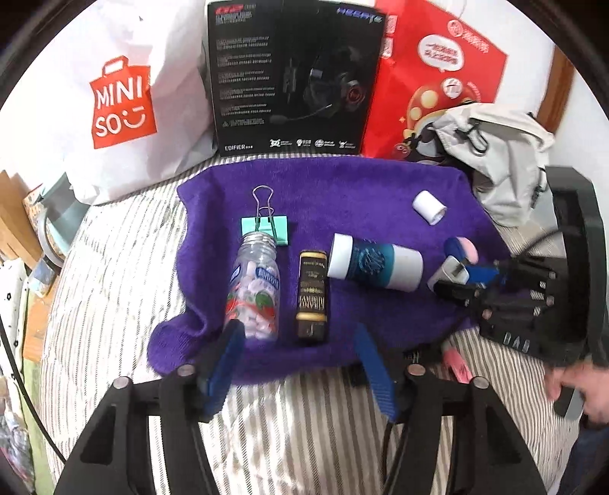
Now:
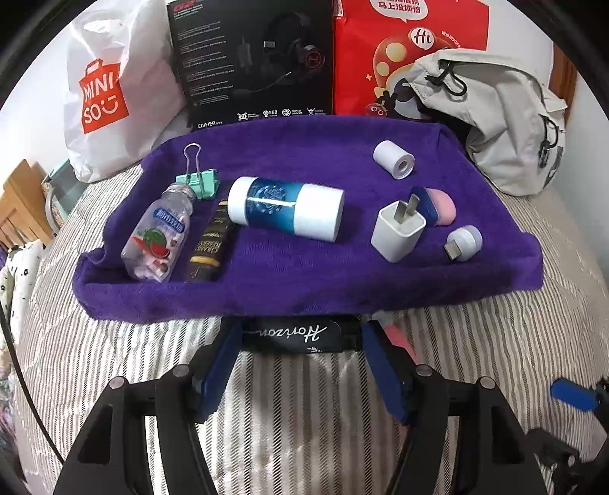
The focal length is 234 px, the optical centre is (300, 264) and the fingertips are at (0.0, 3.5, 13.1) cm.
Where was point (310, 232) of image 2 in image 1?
[398, 286]
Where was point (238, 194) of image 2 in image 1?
[341, 255]
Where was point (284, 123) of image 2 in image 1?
[337, 164]
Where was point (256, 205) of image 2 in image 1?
[360, 266]
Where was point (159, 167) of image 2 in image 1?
[211, 204]
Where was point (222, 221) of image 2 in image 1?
[316, 275]
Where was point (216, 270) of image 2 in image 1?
[326, 325]
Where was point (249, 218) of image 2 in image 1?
[349, 276]
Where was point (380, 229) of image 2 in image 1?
[442, 280]
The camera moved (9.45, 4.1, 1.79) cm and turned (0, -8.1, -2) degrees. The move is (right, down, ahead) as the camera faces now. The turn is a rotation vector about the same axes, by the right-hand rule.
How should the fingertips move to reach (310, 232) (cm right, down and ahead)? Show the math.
Same point in image 1: (398, 286)
Lens distortion: small
With the camera's turn undone = (398, 286) rotated by (0, 8.1, 2) degrees = (439, 292)
Disparity in x = 439 - 310 = 129 px
Pixels from centre = 439 - 300 = 139 px
Depth = (focal length × move right - pixels from centre × move ahead) / disparity = (234 × 9.45 - 139 × 1.79) / 129 = (2211.3 - 248.81) / 129 = 1962.49 / 129 = 15.2 cm
Right of the camera = (x - centre x) × depth / focal length = (310 - 300) × 15.2 / 234 = 0.6 cm
Down from the camera = (y - centre y) × depth / focal length = (232 - 264) × 15.2 / 234 = -2.1 cm
From the fingertips = (right, down, depth) - fingertips = (0.6, -2.1, 15.2) - (0.0, 3.5, 13.1) = (0.6, -5.6, 2.1) cm
Between the fingers? no
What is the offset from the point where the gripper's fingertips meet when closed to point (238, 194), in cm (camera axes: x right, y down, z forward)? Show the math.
Same point in image 1: (341, 255)
Lens distortion: small
With the camera's turn undone = (341, 255) rotated by (0, 8.1, 2) degrees = (377, 257)
Disparity in x = 377 - 238 = 139 px
Pixels from centre = 377 - 300 = 77 px
Depth = (focal length × move right - pixels from centre × move ahead) / disparity = (234 × 9.45 - 77 × 1.79) / 139 = (2211.3 - 137.83) / 139 = 2073.47 / 139 = 14.9 cm
Right of the camera ≈ -4.2 cm
Down from the camera ≈ -4.7 cm
From the fingertips = (right, down, depth) - fingertips = (-4.2, -4.7, 14.9) - (0.0, 3.5, 13.1) = (-4.2, -8.2, 1.8) cm
Between the fingers? no
